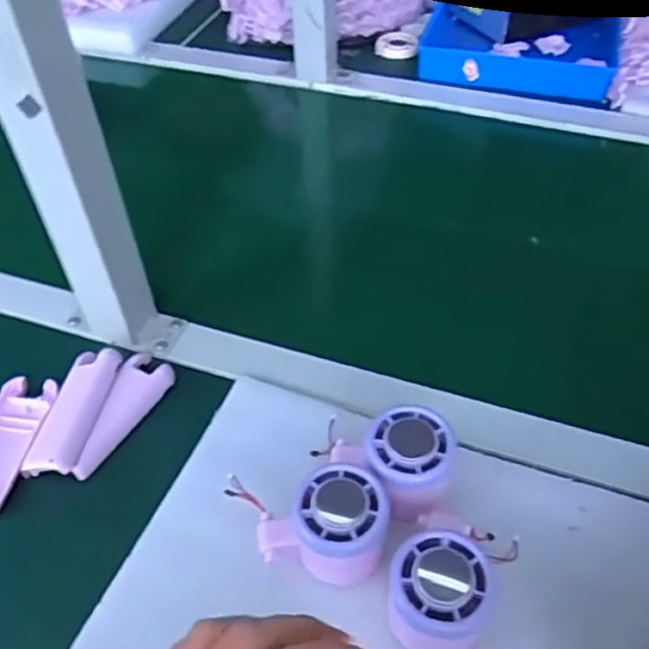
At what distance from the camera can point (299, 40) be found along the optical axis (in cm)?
80.8

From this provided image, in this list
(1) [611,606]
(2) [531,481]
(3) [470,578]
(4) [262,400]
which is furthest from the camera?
(4) [262,400]

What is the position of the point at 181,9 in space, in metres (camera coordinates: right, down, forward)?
(-0.207, -0.455, 0.980)

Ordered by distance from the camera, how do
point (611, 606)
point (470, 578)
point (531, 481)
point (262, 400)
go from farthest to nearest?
point (262, 400) > point (531, 481) > point (611, 606) > point (470, 578)

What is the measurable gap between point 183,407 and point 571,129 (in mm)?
567

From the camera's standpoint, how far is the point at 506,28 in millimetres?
848

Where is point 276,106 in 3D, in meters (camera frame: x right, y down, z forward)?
(-0.065, -0.297, 0.924)

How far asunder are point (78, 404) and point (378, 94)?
1.748 ft

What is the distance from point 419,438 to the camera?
1.364ft

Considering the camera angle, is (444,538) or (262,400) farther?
(262,400)

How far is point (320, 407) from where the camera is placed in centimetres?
50.1

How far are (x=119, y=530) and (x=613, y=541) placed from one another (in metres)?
0.312

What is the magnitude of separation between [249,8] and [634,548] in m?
0.767

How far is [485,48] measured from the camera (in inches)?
33.75

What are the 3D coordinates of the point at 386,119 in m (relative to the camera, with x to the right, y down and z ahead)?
(0.088, -0.294, 0.973)

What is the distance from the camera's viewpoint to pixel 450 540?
0.376 metres

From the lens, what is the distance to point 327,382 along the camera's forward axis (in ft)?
1.824

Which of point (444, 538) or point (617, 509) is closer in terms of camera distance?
point (444, 538)

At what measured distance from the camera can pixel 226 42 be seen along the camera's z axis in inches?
37.05

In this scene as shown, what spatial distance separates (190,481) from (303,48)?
0.568m

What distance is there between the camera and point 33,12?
37.1 centimetres

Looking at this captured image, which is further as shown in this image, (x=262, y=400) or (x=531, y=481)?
(x=262, y=400)

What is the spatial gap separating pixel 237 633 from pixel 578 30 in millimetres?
874
